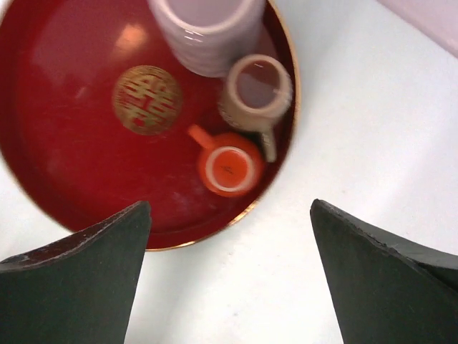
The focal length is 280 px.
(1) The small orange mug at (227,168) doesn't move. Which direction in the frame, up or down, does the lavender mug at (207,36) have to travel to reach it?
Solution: down
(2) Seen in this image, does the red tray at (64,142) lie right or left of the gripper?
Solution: left
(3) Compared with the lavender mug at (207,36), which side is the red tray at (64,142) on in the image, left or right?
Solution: left
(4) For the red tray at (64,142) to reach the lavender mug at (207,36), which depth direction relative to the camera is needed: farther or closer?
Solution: closer
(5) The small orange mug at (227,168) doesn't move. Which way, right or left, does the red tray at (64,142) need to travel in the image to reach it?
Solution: right
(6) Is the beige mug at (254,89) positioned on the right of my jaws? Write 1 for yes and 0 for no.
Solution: 1
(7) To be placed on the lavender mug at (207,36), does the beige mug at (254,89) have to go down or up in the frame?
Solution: up
